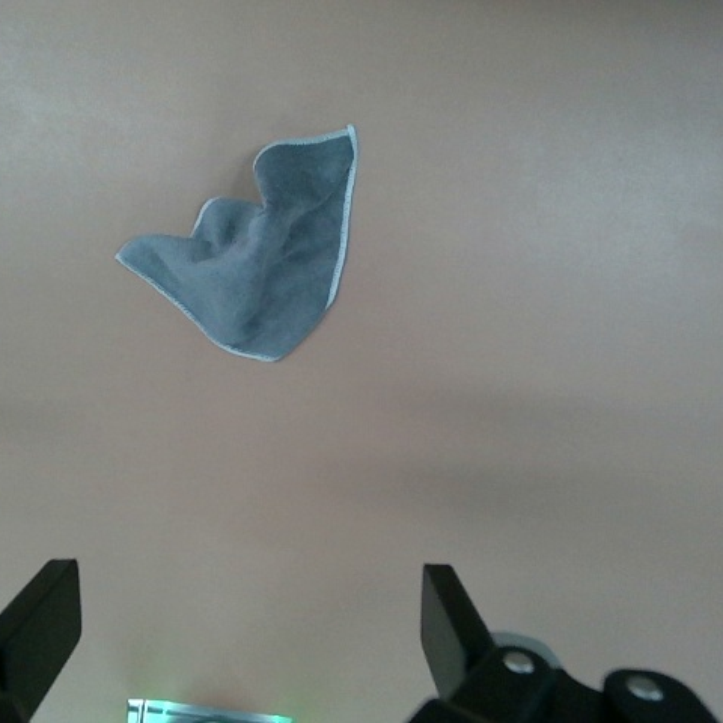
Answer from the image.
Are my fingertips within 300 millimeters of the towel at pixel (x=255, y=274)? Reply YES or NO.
NO.

